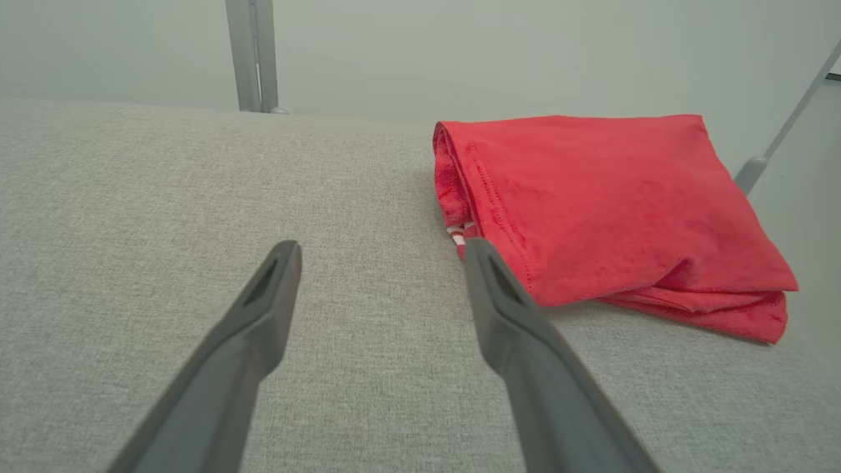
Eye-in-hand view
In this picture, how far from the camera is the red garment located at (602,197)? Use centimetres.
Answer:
24.4
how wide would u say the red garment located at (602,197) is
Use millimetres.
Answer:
203
